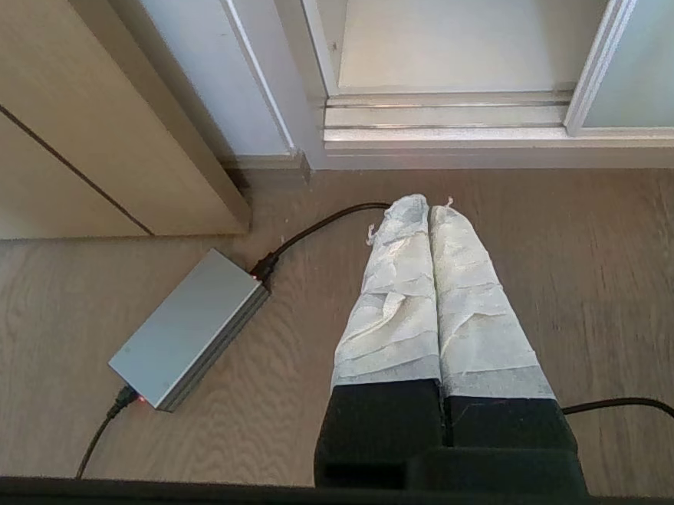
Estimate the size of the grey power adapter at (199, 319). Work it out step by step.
Physical span ≈ 20.4 cm
Edges: (137, 390), (243, 270)
Span in pixels = √((243 − 137)² + (390 − 270)²) = 160 px
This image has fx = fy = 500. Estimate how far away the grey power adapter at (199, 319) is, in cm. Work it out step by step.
Depth = focal length × physical span ÷ span in pixels = 500 × 20.4 ÷ 160 = 63.8 cm
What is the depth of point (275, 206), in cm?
81.1
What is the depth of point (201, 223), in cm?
73.4
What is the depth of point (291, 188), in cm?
82.6
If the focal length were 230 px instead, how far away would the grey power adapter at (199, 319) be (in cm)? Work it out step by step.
Depth = focal length × physical span ÷ span in pixels = 230 × 20.4 ÷ 160 = 29.3 cm
